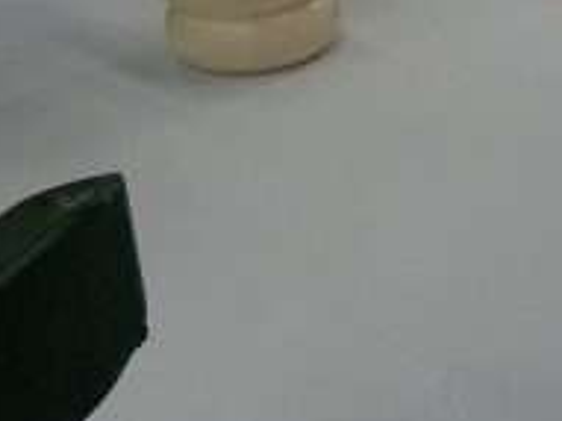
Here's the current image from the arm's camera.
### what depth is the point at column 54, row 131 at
The camera is separated from the point at column 54, row 131 by 34.5 centimetres.

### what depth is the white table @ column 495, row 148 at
The camera is separated from the white table @ column 495, row 148 by 26.6 centimetres.

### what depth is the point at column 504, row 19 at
The camera is separated from the point at column 504, row 19 by 39.3 centimetres.

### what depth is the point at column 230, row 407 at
The camera is separated from the point at column 230, row 407 by 18.1 centimetres.

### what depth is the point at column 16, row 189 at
The camera is separated from the point at column 16, row 189 by 30.0 centimetres.

